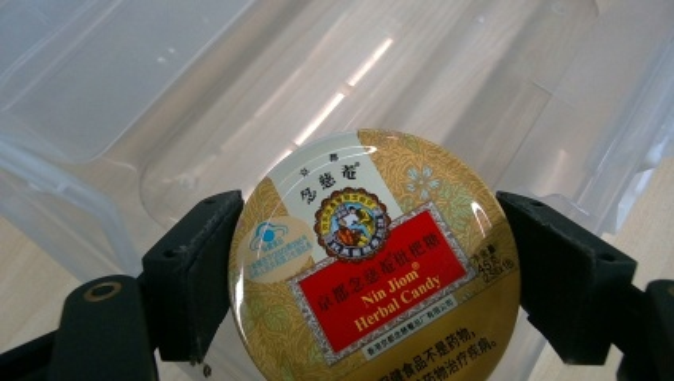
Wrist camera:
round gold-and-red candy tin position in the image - (374, 257)
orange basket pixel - no orange basket in this image
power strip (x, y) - no power strip in this image
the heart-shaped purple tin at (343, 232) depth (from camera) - not in this picture
